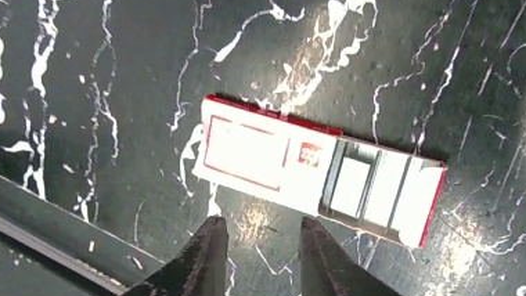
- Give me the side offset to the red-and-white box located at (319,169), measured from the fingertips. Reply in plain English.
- Lining my fingers up with the red-and-white box located at (319,169) takes a sideways move of 23 millimetres right.
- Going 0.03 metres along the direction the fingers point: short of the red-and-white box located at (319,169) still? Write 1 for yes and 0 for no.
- 1
